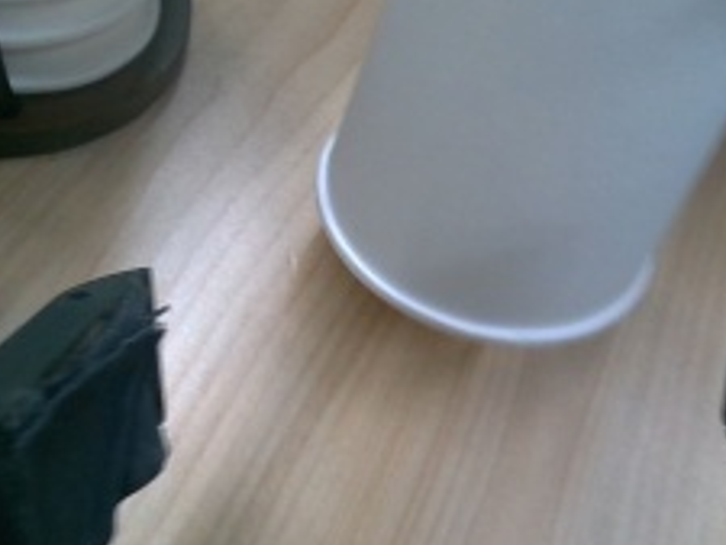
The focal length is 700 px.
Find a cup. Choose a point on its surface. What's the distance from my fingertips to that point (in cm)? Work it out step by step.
Where the fingertips would meet: at (434, 343), depth ≈ 11.4 cm
Cup: at (530, 117), depth ≈ 12.3 cm
Ahead = object depth - fingertip depth = 12.3 - 11.4 = 0.9 cm
Right of the fingertips ≈ 1.8 cm
Down from the fingertips ≈ -3.9 cm
Distance = √(ahead² + right² + down²) = √(0.9² + 1.8² + (-3.9)²) = 4.4 cm
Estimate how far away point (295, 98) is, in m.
0.216
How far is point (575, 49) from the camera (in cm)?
11.3
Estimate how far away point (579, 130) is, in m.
0.122
